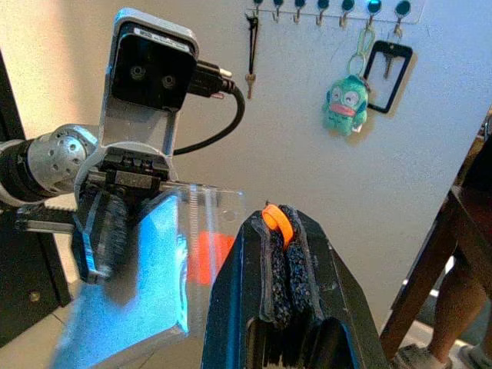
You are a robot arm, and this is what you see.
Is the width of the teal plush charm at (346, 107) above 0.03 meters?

Yes.

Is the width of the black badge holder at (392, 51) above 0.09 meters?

No.

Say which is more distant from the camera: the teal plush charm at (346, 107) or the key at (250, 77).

The key.

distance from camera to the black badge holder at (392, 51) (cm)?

47.6 centimeters.

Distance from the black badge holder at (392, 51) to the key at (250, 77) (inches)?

10.1 inches.

